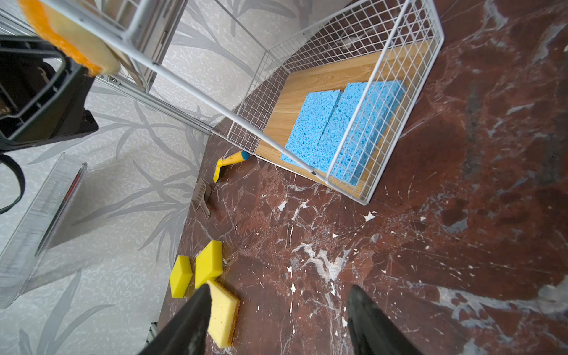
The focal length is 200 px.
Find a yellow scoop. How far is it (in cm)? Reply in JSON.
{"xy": [239, 157], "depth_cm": 50.7}
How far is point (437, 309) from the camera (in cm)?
16.5
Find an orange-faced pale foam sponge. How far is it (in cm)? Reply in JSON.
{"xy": [56, 28], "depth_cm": 9.6}
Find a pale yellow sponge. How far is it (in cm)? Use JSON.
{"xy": [225, 303], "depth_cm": 36.0}
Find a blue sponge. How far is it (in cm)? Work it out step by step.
Position in the image: (320, 102)
Opposite edges: (298, 157), (324, 91)
Apparent size = √((324 - 298)² + (157 - 91)²) = 71 px
True size ≈ 10.8 cm
Distance = focal length × true size / apparent size = 200 × 10.8 / 71 = 30.4 cm
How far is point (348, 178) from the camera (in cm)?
23.6
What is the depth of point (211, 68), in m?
0.637
